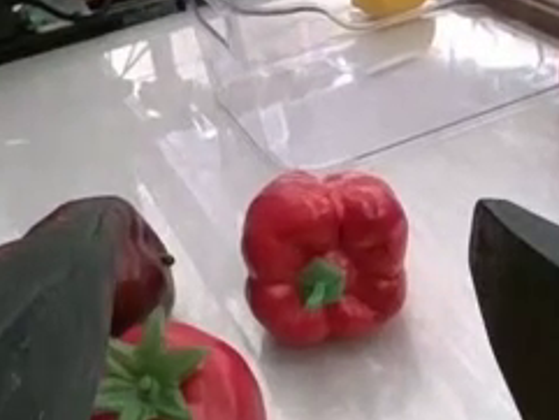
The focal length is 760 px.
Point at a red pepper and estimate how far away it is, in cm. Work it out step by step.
Position in the image: (325, 223)
Opposite edges: (324, 179), (324, 339)
Apparent span = 339 - 179 = 160 px
Real span ~ 6.5 cm
Distance from the camera = focal length * real span / apparent span = 760 * 6.5 / 160 = 30.9 cm
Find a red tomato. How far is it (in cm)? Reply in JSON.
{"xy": [182, 393], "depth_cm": 23.5}
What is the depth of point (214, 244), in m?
0.394
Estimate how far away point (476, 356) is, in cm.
30.0
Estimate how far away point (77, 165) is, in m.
0.495
